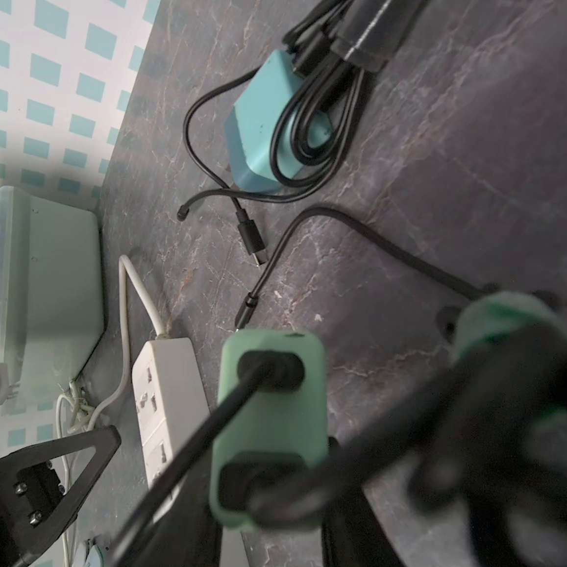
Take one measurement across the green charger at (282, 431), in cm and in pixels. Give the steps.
Actual size ≈ 2.5 cm
Opposite edges: (225, 428), (327, 434)
Size in pixels = √((327 - 225)² + (434 - 428)²) = 102 px
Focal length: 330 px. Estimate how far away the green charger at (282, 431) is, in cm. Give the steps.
Distance from the camera = focal length × actual size / size in pixels = 330 × 2.5 / 102 = 8.1 cm
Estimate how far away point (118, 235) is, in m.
0.431
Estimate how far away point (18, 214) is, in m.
0.426
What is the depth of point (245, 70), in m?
0.209
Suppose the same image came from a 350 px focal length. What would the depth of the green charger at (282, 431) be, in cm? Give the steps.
Distance from the camera = focal length × actual size / size in pixels = 350 × 2.5 / 102 = 8.6 cm
